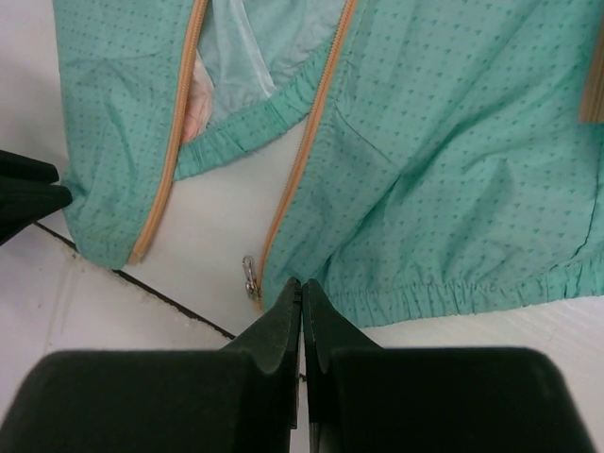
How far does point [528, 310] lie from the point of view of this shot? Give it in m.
I'd estimate 0.202 m.

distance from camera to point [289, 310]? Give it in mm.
108 mm from the camera.

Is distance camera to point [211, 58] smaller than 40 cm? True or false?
True.

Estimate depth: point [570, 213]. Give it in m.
Maybe 0.159 m.

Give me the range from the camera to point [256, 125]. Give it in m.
It's about 0.213 m away.

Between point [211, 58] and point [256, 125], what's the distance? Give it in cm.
About 4.7 cm apart.

